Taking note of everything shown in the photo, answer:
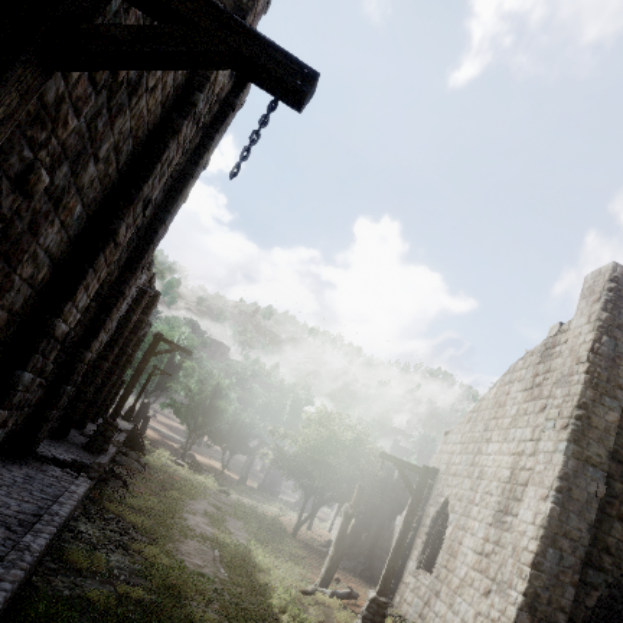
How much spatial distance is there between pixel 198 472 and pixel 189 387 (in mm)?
8685

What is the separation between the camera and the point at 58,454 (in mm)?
13680

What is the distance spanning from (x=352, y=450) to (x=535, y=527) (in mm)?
16034

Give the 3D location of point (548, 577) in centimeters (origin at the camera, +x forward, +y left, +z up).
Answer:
(1031, -583, -656)

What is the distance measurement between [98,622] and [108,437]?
10.5m

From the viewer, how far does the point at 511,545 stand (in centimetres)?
1155

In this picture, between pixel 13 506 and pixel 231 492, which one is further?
pixel 231 492

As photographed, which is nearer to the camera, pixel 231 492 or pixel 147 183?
pixel 147 183

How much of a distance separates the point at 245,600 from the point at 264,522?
16338 mm

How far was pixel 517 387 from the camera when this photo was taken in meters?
16.3

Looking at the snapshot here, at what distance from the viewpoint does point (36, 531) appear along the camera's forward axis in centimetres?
712

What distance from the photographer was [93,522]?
1284cm

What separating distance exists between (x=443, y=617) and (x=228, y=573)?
7.07m

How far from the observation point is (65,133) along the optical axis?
519cm

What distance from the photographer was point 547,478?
37.6 ft

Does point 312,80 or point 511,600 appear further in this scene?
point 511,600

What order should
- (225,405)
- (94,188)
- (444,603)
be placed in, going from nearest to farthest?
(94,188) < (444,603) < (225,405)

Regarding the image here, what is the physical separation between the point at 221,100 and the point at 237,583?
44.6ft

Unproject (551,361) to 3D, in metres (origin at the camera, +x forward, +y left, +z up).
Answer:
(14.56, -8.01, -1.69)

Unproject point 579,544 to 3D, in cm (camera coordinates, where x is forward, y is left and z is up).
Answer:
(1059, -675, -590)

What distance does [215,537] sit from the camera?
17286 mm

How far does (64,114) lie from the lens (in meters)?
4.97

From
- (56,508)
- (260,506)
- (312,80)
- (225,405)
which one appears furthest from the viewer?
(225,405)
